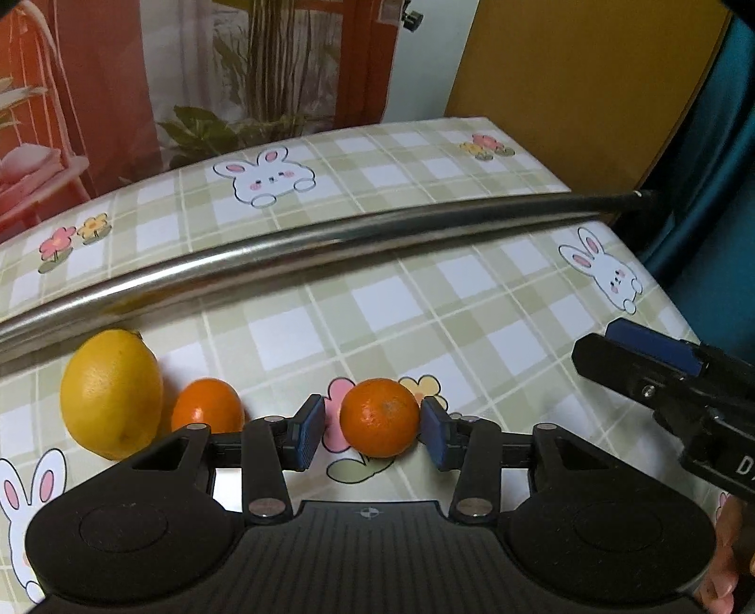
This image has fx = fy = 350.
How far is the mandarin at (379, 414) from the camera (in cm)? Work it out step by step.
Actual span ~ 3.5 cm
Edge pixels: (379, 378), (379, 458)
Span in the image = 458 - 378 = 80 px
Distance from the camera = focal length * actual span / span in the image = 350 * 3.5 / 80 = 15.3 cm
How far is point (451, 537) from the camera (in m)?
0.051
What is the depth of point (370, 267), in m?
0.224
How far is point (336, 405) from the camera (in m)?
0.172
